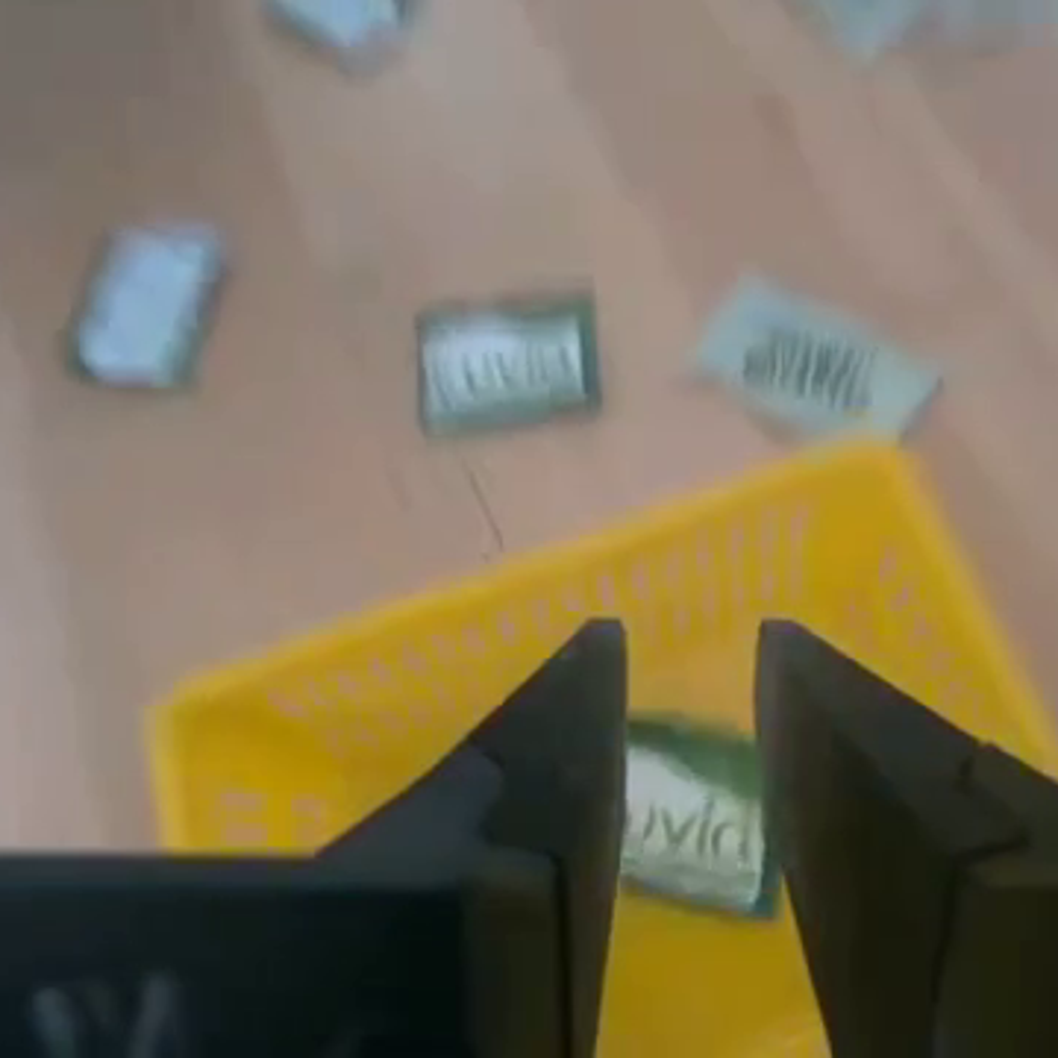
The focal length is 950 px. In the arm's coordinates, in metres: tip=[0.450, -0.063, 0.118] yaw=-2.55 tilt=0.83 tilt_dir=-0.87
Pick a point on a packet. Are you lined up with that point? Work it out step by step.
Packet: pixel (680, 824)
Going straight down, the gripper lands at: (700, 828)
Gap right in the picture ≈ -0.004 m
Gap up in the picture ≈ 0.001 m
Picture right, in the arm's axes = (cos(yaw), sin(yaw)) = (cos(-2.55), sin(-2.55)) = (-0.830, -0.558)
Picture up, in the arm's axes = (-sin(yaw), cos(yaw)) = (0.558, -0.830)
Move = gap right × picture right + gap up × picture up = -0.004 × (-0.830, -0.558) + 0.001 × (0.558, -0.830) = (0.004, 0.001) m
Goal = tip + move = (0.450, -0.063) + (0.004, 0.001) = (0.454, -0.062) m
Length of the move = √(0.004² + 0.001²) = 0.004 m
Lined up (within 0.02 m)? 0.004 < 0.02, so yes
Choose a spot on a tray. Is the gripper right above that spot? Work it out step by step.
Tray: pixel (304, 730)
Going straight down, the gripper lands at: (700, 828)
Gap right in the picture ≈ -0.082 m
Gap up in the picture ≈ 0.018 m
Picture right, in the arm's axes = (cos(yaw), sin(yaw)) = (cos(-2.55), sin(-2.55)) = (-0.830, -0.558)
Picture up, in the arm's axes = (-sin(yaw), cos(yaw)) = (0.558, -0.830)
Move = gap right × picture right + gap up × picture up = -0.082 × (-0.830, -0.558) + 0.018 × (0.558, -0.830) = (0.078, 0.031) m
Goal = tip + move = (0.450, -0.063) + (0.078, 0.031) = (0.528, -0.032) m
Length of the move = √(0.078² + 0.031²) = 0.084 m
Lined up (within 0.02 m)? 0.084 ≥ 0.02, so no
